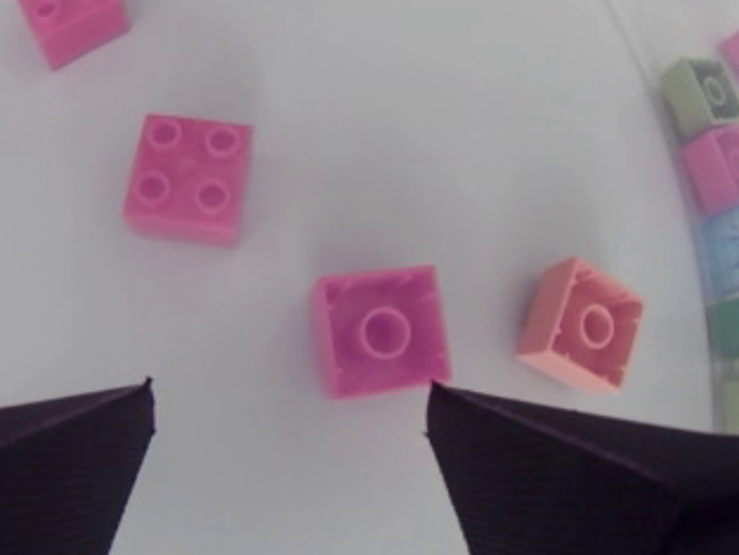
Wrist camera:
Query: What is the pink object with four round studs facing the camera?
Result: It is a toy building brick.
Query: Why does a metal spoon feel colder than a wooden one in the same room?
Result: Metal conducts heat away from your hand faster than wood does.
Query: I need to know if the spot at (x=376, y=329) is closer than 3.1 inches to the camera.
Result: nope
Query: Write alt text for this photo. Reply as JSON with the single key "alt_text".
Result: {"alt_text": "Pink and salmon toy bricks on a pale surface between two dark gripper fingers, with more colourful bricks along the right edge."}
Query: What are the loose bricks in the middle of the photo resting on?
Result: They are resting on a plain, pale surface.
